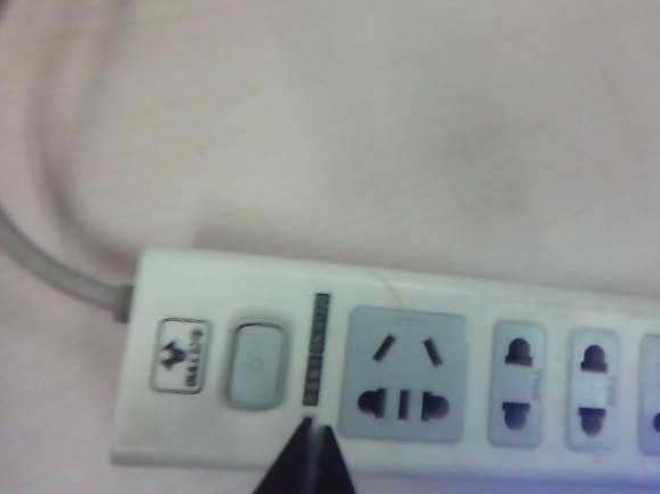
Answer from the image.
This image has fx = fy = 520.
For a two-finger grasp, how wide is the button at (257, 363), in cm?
1.3 cm

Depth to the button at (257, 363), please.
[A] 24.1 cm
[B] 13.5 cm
B

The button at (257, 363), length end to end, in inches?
0.8 in

